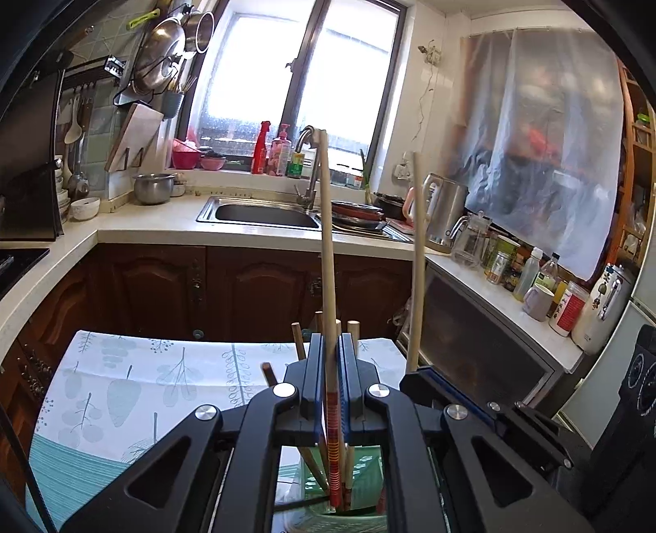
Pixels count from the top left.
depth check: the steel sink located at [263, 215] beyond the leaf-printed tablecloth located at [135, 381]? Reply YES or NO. YES
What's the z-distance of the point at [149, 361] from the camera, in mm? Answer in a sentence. Looking through the camera, the point at [149, 361] is about 334 mm away.
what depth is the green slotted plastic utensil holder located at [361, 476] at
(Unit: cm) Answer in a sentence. From the lens, the green slotted plastic utensil holder located at [361, 476] is about 18.3 cm away.
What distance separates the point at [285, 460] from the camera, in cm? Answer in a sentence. The point at [285, 460] sits 26.3 cm from the camera.
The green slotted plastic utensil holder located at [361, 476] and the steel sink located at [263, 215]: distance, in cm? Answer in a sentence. The distance separating the green slotted plastic utensil holder located at [361, 476] and the steel sink located at [263, 215] is roughly 90.4 cm.
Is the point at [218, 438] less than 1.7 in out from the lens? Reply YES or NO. NO
